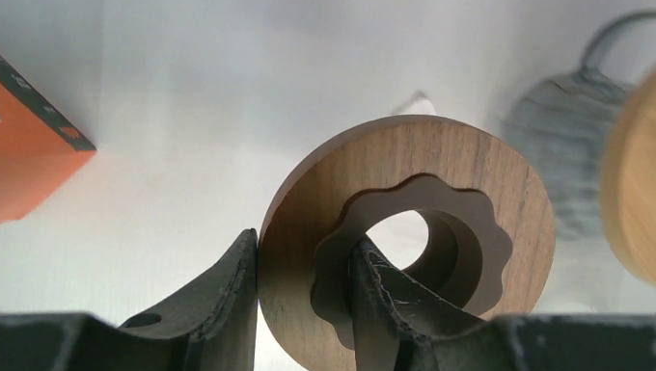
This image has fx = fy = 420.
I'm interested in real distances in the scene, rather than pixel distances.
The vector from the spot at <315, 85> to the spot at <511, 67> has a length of 5.2 in.
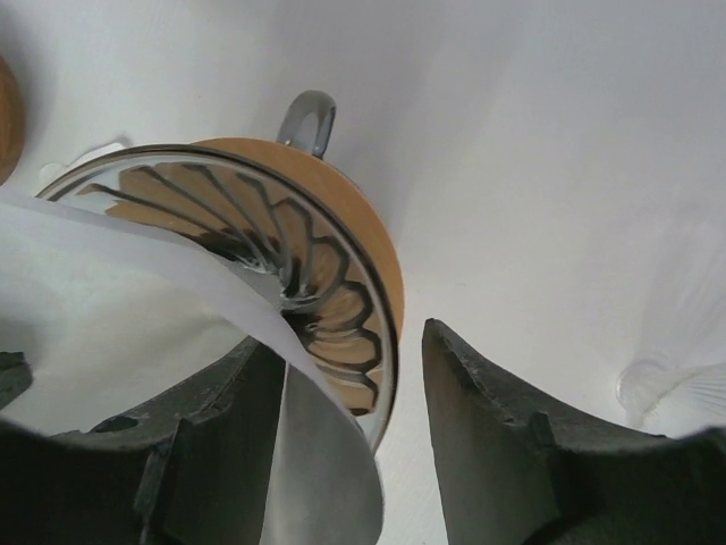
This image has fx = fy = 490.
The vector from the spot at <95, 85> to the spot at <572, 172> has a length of 10.6 in.
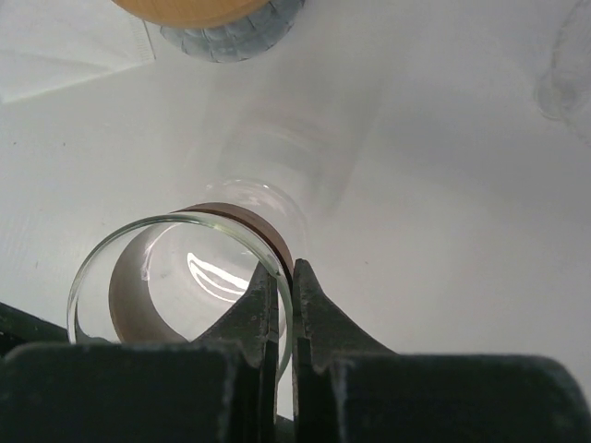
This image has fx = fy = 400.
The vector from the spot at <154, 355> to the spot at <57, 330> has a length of 13.3 in.
